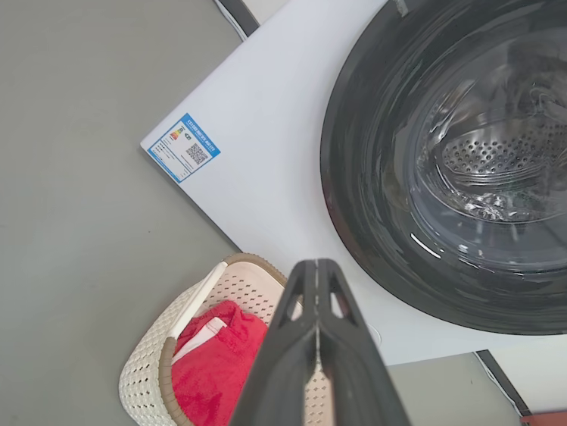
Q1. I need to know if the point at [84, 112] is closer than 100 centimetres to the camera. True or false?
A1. true

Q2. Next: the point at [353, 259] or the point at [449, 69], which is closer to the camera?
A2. the point at [449, 69]

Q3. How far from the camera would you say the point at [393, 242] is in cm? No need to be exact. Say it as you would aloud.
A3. fifty-four centimetres

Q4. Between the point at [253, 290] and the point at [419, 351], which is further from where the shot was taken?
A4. the point at [419, 351]

